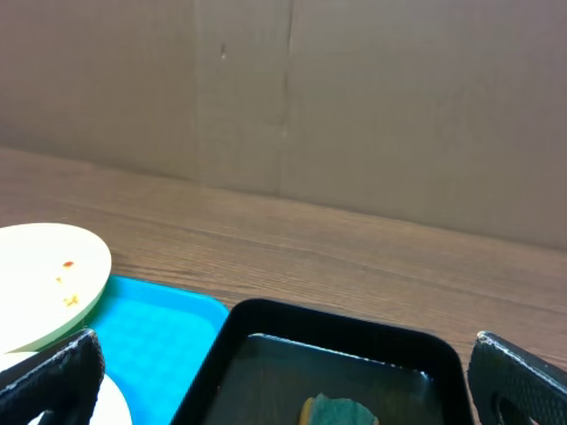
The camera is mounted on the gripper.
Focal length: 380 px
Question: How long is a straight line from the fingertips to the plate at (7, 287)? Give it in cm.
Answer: About 39.5 cm.

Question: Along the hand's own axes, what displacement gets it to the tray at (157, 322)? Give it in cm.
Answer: Left 11.9 cm, down 17.3 cm, forward 21.0 cm.

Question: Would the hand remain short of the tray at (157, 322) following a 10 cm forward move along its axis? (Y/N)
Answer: Y.

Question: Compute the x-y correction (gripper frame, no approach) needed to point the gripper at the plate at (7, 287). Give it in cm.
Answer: Left 27.5 cm, down 15.4 cm.

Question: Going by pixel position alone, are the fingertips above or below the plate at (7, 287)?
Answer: Below.

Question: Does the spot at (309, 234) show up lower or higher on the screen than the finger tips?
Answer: Higher.

